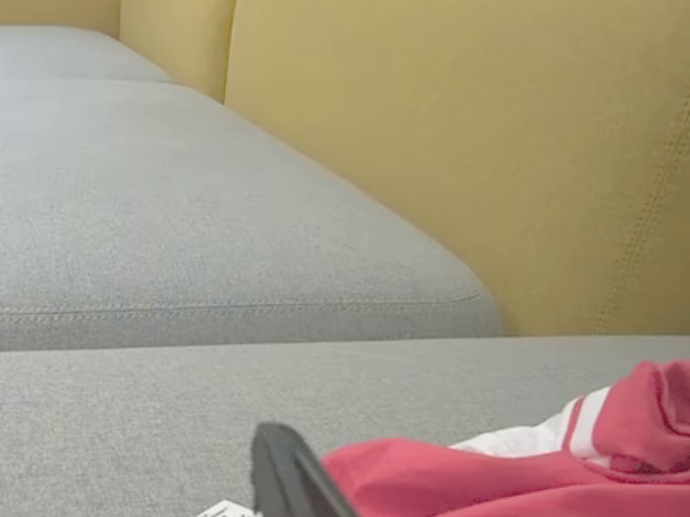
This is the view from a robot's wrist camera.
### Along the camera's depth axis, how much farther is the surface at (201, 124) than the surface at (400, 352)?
648 mm.

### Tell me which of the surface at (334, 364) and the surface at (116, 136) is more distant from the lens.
The surface at (116, 136).

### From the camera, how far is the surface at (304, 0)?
1312 mm.

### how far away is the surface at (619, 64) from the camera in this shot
741 mm.

